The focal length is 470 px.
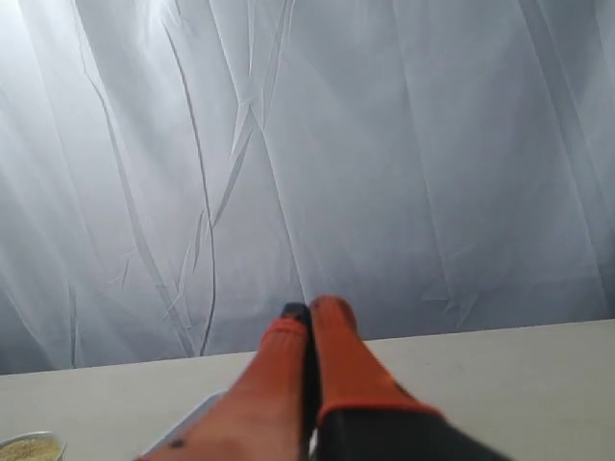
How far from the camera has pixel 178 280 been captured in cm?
90.7

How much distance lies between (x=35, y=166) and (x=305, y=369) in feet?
3.244

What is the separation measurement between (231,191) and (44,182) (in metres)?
0.389

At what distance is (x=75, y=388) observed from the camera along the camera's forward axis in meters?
0.763

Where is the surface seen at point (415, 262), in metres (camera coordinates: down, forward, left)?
(0.085, 0.775, -0.179)

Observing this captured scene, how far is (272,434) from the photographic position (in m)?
0.064

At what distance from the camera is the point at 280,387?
0.078 meters

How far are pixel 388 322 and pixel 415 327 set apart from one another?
45mm

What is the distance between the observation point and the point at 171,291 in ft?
3.009

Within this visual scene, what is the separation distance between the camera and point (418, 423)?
0.219 ft

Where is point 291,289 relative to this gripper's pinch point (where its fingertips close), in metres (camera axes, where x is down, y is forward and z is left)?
(0.107, 0.724, 0.027)

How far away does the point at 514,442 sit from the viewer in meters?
0.446

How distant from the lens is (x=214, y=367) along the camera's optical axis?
728 mm

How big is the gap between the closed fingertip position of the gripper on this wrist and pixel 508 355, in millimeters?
548

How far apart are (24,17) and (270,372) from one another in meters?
0.964

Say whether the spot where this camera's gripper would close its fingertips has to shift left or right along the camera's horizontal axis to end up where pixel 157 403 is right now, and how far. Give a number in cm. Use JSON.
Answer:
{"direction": "left", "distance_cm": 20.7}

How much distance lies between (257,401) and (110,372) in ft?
2.688

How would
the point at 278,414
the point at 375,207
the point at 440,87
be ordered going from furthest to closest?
the point at 375,207, the point at 440,87, the point at 278,414

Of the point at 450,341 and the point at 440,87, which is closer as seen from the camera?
the point at 450,341

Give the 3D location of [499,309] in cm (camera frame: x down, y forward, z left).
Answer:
(15.8, 76.1, -30.8)

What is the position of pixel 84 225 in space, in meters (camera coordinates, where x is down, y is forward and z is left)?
(0.028, 0.930, 0.433)

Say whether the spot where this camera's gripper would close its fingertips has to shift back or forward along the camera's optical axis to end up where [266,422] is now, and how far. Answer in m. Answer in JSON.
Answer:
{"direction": "back", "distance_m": 0.052}

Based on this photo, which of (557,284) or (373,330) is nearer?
(557,284)

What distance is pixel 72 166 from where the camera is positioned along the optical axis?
35.48 inches

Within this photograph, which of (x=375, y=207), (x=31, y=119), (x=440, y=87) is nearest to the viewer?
(x=440, y=87)

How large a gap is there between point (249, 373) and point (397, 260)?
718 millimetres
